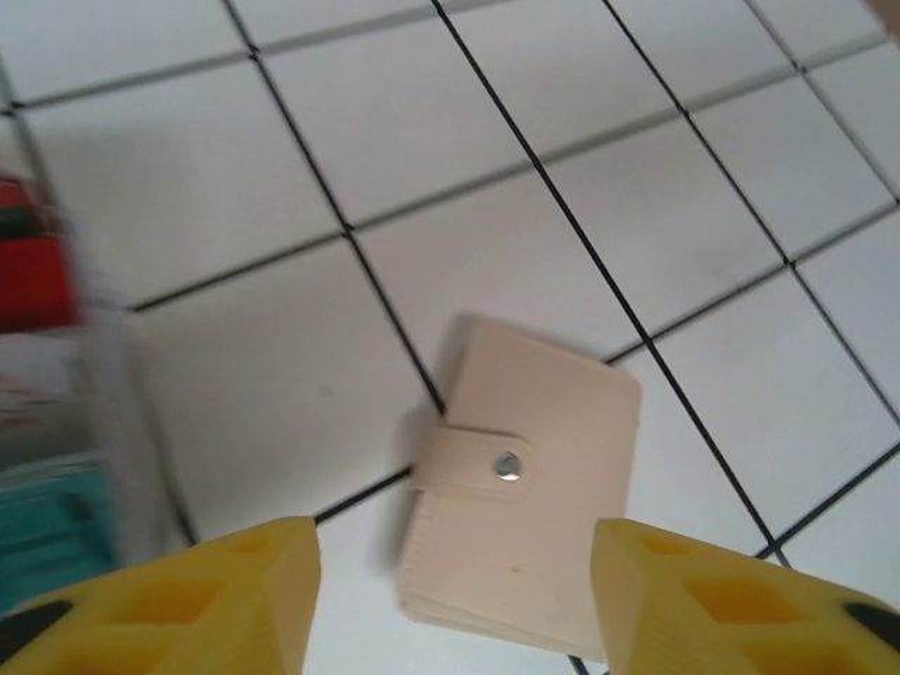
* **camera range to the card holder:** 21 centimetres
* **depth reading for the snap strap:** 21 centimetres
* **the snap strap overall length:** 4 centimetres
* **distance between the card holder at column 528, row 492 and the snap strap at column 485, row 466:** 2 centimetres
